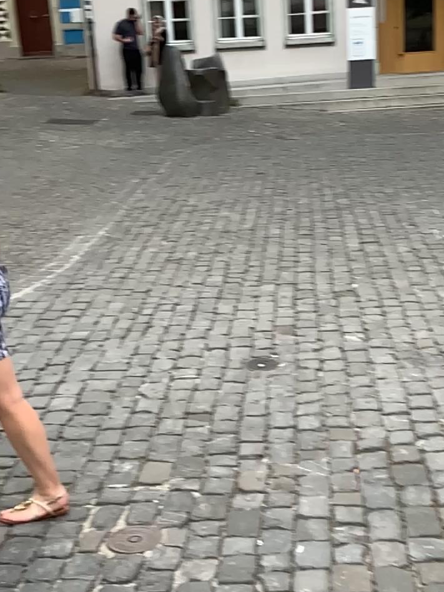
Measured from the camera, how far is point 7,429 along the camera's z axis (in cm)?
350

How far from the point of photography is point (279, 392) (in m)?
4.64

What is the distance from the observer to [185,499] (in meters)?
3.66

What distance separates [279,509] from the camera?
355 centimetres

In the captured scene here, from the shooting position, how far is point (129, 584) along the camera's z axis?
3126mm

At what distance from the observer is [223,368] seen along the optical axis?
16.3 ft

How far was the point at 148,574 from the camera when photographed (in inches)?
125
